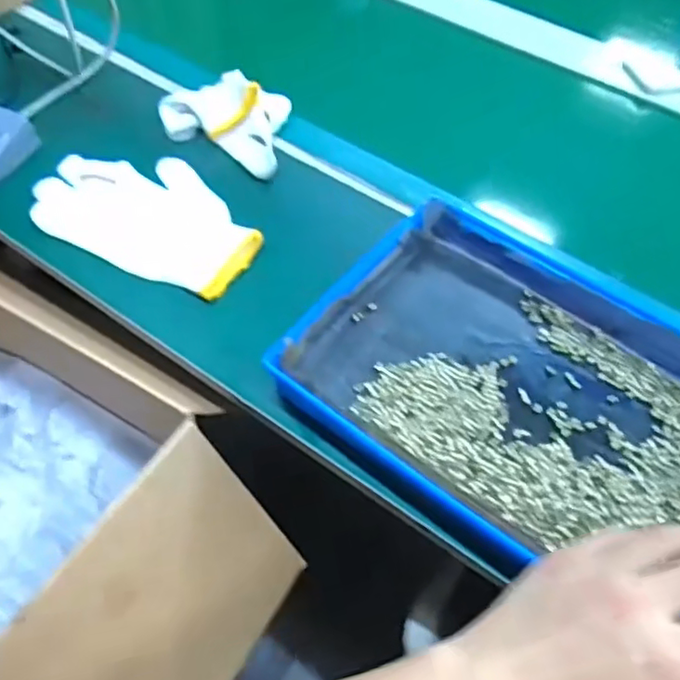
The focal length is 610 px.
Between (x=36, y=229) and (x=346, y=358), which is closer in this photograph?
(x=346, y=358)

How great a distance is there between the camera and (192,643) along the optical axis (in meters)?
0.461

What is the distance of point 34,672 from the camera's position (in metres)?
0.377

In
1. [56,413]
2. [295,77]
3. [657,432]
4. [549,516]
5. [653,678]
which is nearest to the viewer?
[653,678]

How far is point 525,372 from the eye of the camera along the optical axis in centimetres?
49.0

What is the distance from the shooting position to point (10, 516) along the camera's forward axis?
54.9 cm

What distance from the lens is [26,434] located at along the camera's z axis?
596 millimetres

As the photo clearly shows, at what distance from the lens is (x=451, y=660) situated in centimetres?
30.2

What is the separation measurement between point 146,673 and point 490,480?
281mm

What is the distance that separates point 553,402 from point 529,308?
91 mm

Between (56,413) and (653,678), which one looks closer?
(653,678)

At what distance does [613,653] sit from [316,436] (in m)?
0.246

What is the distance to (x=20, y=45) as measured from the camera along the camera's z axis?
68.5cm

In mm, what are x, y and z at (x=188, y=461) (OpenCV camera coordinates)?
(-114, 91, 456)

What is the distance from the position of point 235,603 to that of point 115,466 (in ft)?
0.584

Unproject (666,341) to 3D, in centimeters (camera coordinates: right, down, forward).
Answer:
(26.2, 0.1, 48.9)

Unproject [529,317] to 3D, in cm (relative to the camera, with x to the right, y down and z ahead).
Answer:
(16.3, -1.9, 52.2)

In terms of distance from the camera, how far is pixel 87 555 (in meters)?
0.404

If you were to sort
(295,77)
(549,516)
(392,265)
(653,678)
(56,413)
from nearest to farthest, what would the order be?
(653,678) → (549,516) → (392,265) → (56,413) → (295,77)

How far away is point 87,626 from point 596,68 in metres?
0.804

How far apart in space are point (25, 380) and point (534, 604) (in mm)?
537

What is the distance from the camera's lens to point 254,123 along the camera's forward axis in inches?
24.75

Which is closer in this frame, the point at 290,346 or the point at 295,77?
the point at 290,346
